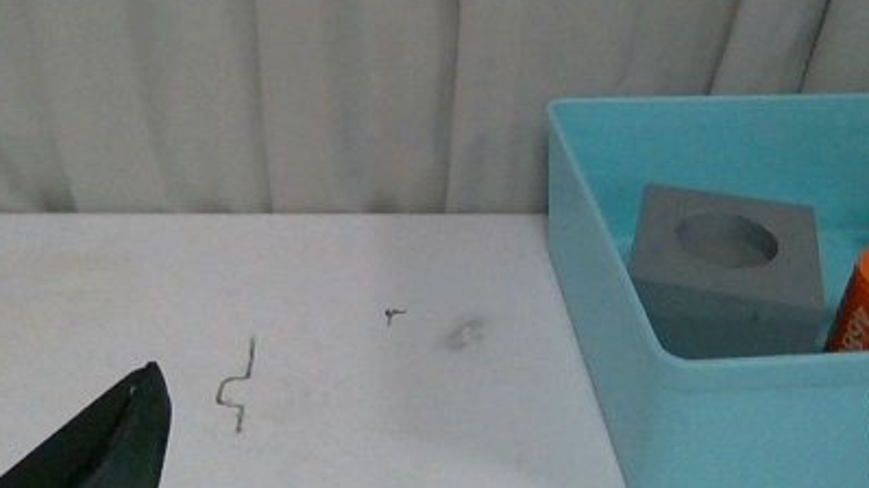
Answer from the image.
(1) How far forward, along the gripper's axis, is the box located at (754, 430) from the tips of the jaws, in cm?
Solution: 18.3
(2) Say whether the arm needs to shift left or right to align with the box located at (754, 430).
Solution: right
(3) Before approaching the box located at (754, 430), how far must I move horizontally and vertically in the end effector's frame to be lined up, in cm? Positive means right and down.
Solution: 12.7, 19.4
